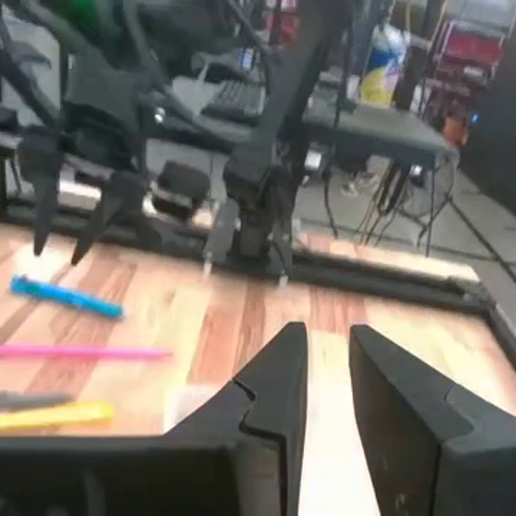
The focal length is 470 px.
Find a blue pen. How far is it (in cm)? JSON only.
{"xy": [23, 285], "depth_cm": 52.0}
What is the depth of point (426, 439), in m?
0.063
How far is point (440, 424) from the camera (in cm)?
6.2
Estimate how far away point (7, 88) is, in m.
0.576
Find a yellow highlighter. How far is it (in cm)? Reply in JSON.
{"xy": [93, 410], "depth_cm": 39.8}
